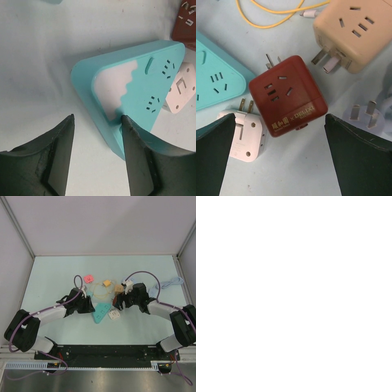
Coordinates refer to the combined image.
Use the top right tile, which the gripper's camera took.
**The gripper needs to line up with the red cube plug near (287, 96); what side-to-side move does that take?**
Relative to the jaws, the side-to-side position of the red cube plug near (287, 96) is 0.7 cm right.

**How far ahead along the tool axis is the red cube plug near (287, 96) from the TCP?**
The approach depth from the fingertips to the red cube plug near (287, 96) is about 0.6 cm.

